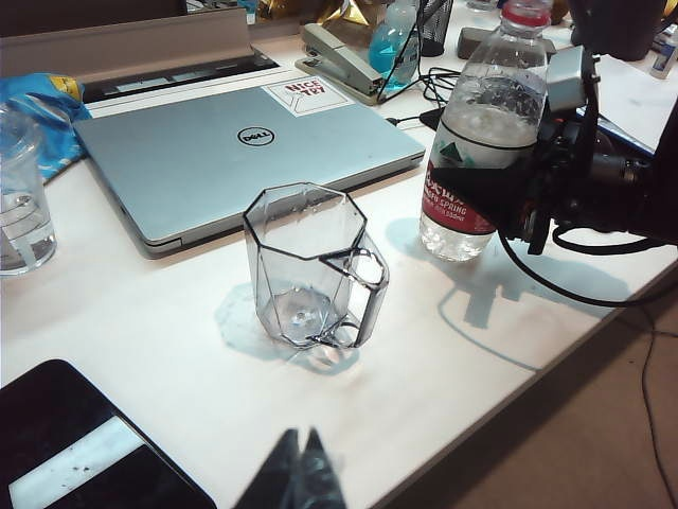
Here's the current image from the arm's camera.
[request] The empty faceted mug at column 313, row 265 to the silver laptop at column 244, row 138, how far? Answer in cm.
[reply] Approx. 29.1cm.
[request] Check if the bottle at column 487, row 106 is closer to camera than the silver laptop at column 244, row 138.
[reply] Yes.
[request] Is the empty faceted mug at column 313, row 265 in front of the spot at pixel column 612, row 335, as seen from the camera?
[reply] Yes.
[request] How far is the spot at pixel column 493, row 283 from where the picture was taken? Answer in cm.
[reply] Approx. 43.6cm.
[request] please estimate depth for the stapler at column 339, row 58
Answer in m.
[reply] Approx. 0.679m.
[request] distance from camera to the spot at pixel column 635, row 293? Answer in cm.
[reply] Approx. 44.6cm.
